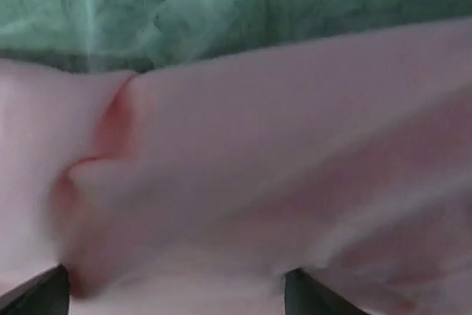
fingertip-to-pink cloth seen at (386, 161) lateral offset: 5.4 cm right.
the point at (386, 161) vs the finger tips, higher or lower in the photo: Higher.
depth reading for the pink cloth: 11.5 cm.
